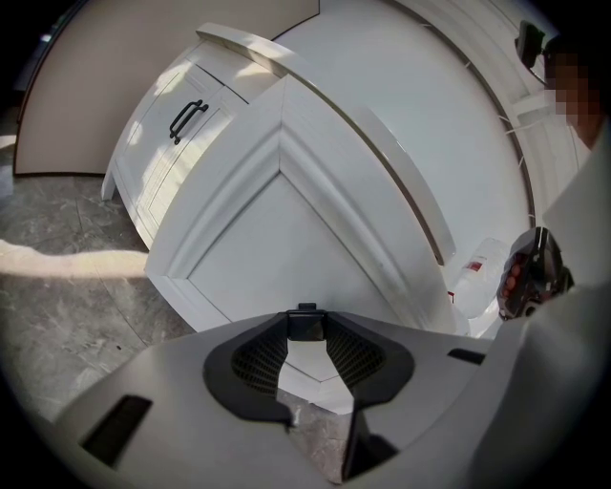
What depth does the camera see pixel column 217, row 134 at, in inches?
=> Depth: 10.1 inches.
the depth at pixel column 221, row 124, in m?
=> The depth is 0.250 meters.
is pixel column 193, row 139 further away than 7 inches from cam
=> yes
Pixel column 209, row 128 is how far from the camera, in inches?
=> It's 9.9 inches away.
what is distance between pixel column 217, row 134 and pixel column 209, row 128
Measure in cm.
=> Just about 3.2 centimeters.
